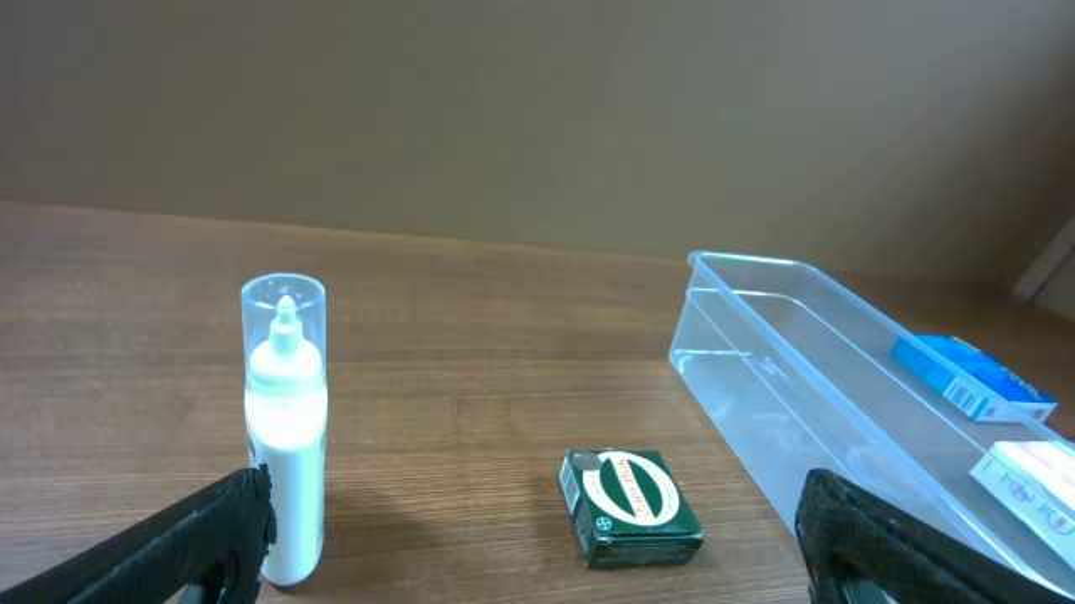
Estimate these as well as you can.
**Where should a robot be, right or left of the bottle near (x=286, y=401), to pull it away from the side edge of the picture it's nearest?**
right

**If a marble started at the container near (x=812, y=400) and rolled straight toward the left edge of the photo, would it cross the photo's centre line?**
yes

